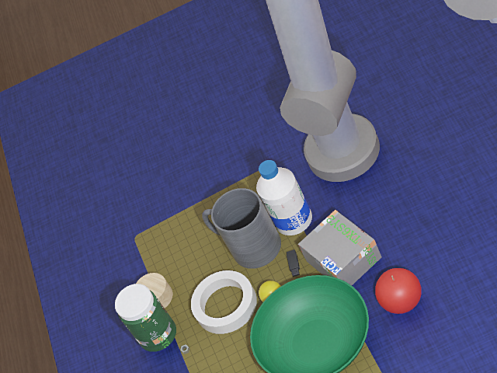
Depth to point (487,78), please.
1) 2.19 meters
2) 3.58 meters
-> 1)
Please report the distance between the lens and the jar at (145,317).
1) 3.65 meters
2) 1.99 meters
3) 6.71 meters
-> 2)
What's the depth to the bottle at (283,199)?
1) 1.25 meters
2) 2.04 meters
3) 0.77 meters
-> 2)
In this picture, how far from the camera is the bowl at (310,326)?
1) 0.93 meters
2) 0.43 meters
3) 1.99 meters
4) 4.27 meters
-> 3)
